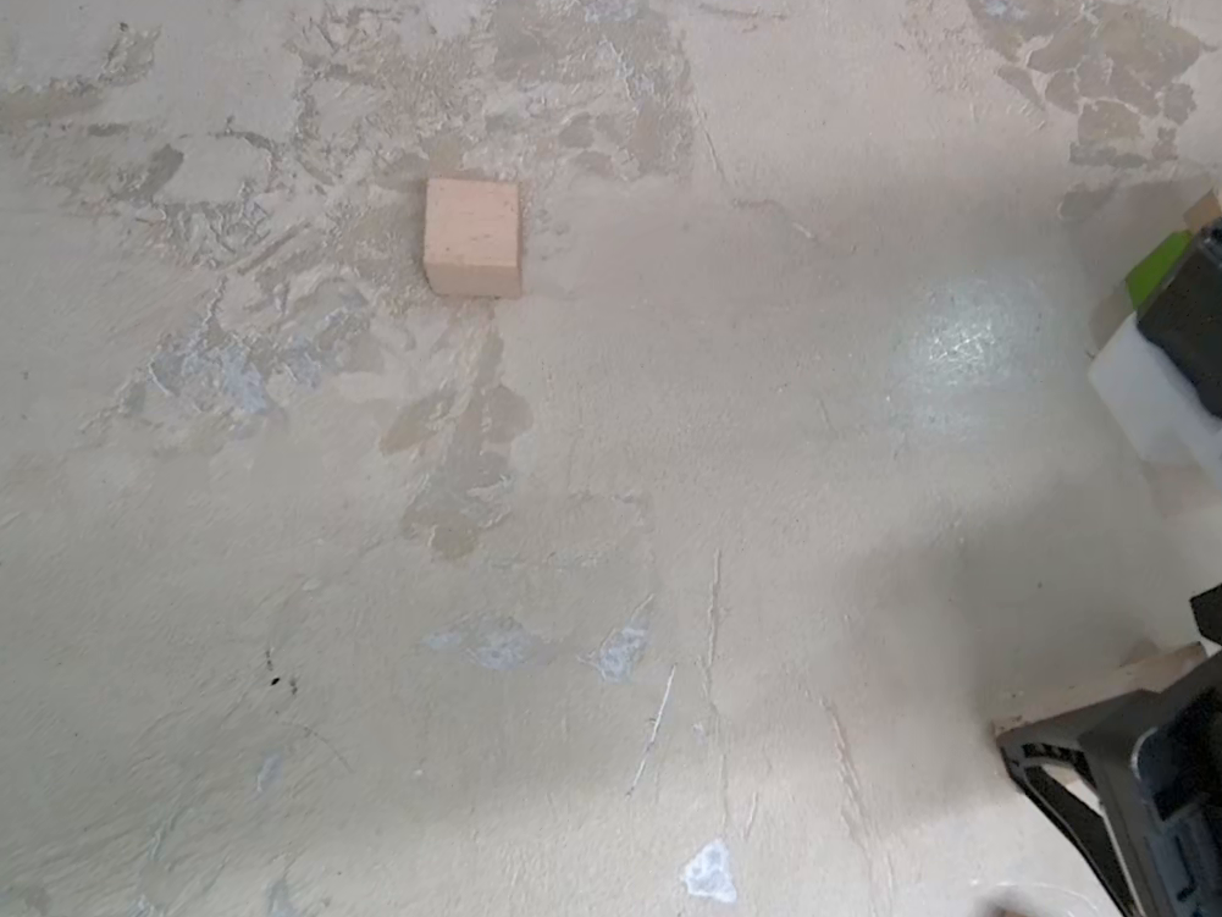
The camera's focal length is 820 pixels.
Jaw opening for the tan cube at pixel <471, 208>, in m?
0.030 metres.
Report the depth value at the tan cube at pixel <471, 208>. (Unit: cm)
26.8 centimetres.
